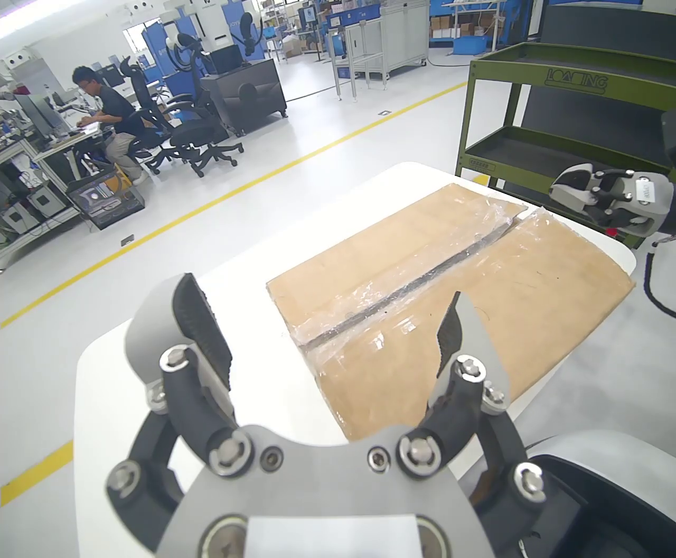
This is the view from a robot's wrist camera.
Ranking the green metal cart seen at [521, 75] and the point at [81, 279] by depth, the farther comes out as the point at [81, 279].
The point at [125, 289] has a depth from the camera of 1.65 meters.
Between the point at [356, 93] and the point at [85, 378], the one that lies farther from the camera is the point at [356, 93].
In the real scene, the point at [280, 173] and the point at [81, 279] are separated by 1.80 meters, point to point.
